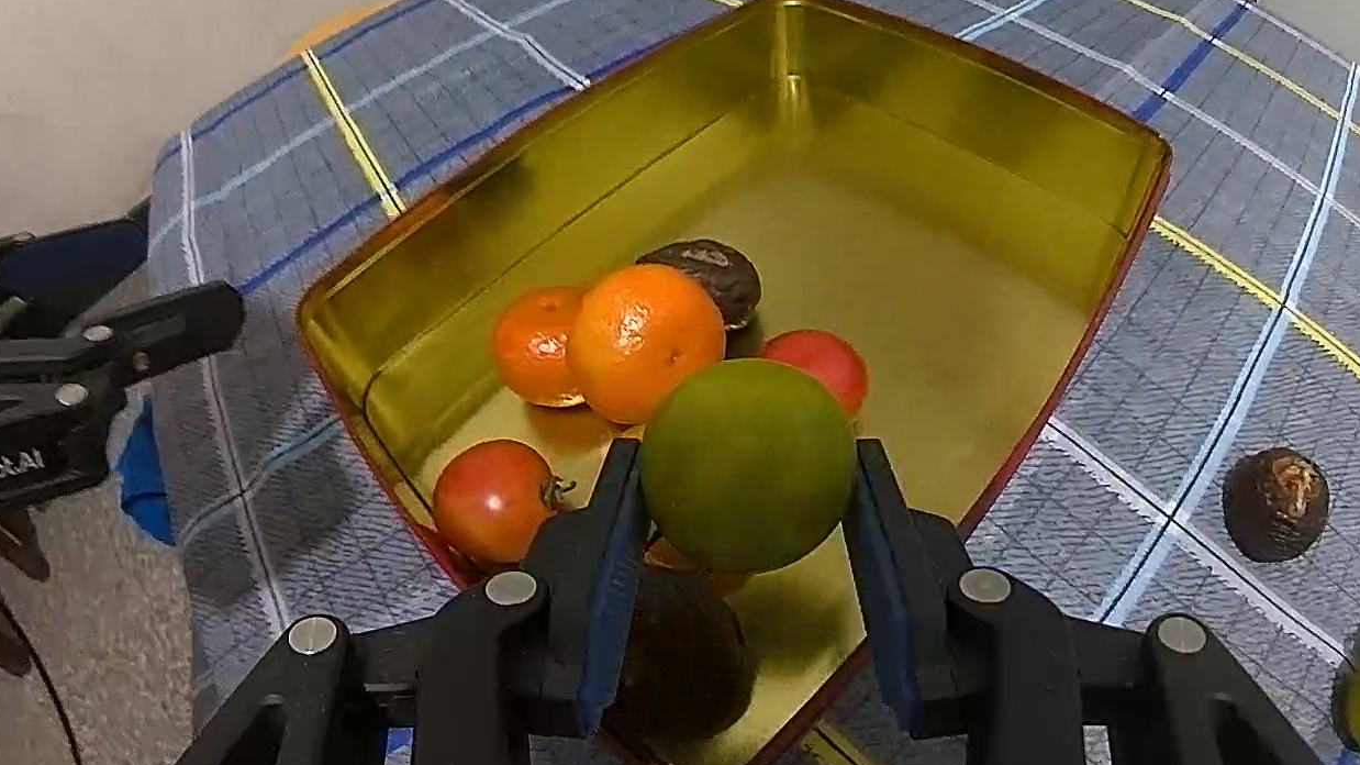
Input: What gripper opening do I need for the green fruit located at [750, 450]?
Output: 3.4 cm
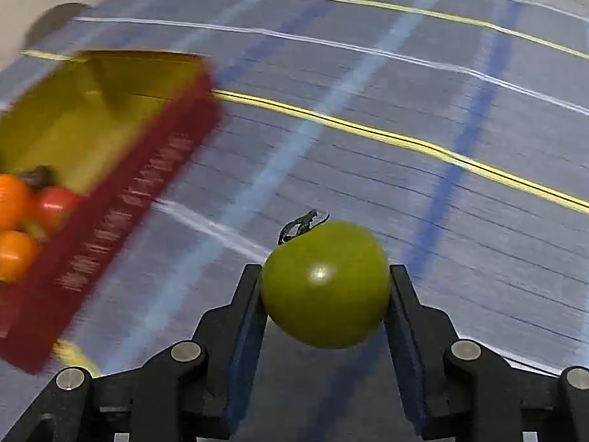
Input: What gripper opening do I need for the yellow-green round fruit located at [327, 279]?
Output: 3.6 cm
